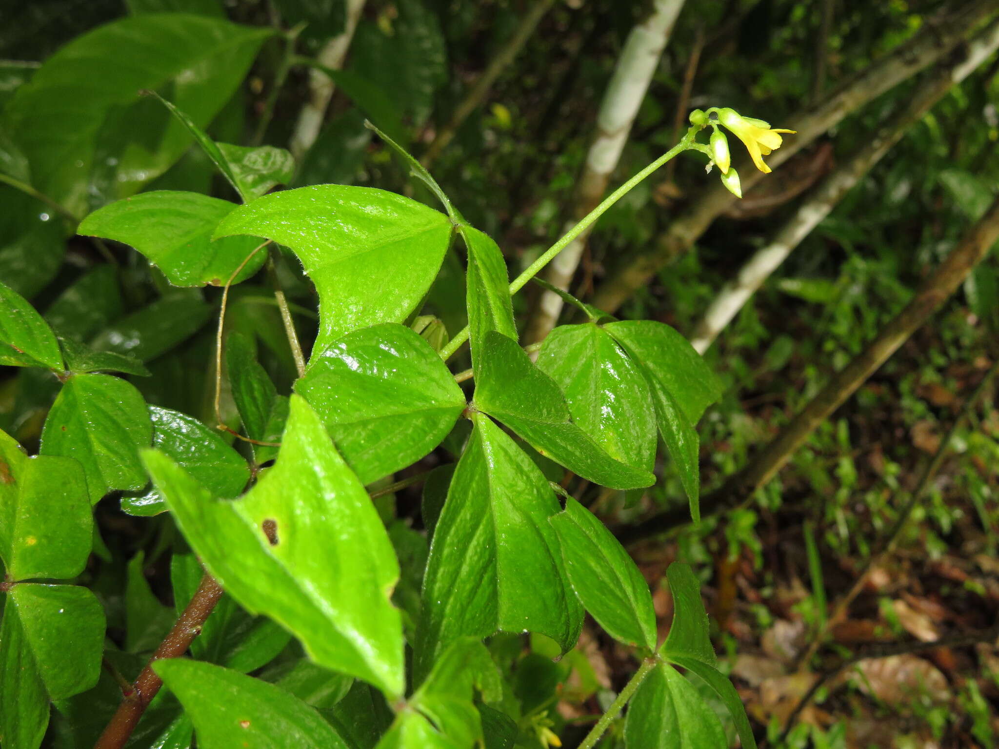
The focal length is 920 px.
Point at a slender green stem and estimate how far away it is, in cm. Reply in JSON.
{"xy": [578, 230], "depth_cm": 15.6}
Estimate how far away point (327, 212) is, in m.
0.153
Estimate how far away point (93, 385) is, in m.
0.174
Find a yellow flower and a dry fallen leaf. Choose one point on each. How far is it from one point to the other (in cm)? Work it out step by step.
Yellow flower: pixel (751, 135), depth ~ 16.2 cm
Dry fallen leaf: pixel (899, 679), depth ~ 57.9 cm
Gap in the image plane ~ 31.1 cm
Depth gap = 57.9 - 16.2 = 41.7 cm
Total distance = sqrt(gap in the image plane**2 + depth gap**2) = sqrt(31.1**2 + 41.7**2) = 52.0 cm
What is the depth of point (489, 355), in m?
0.147
